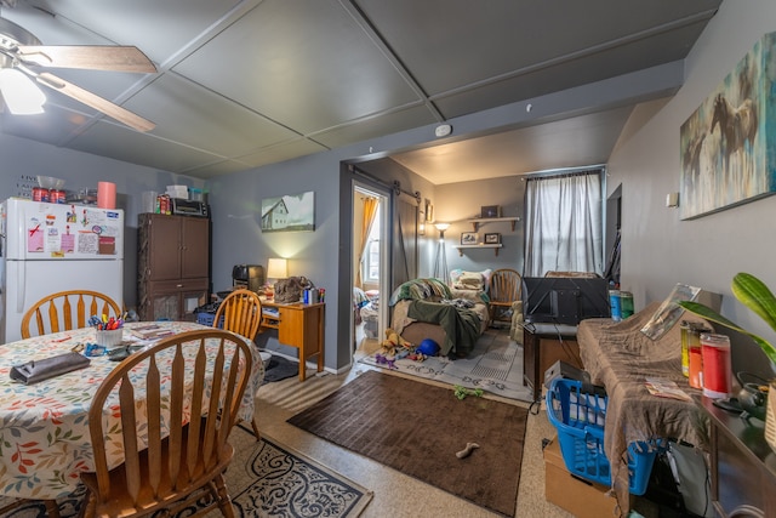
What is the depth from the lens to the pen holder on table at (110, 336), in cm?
146.5
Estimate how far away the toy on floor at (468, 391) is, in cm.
253.5
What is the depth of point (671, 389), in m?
0.99
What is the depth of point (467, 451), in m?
1.79
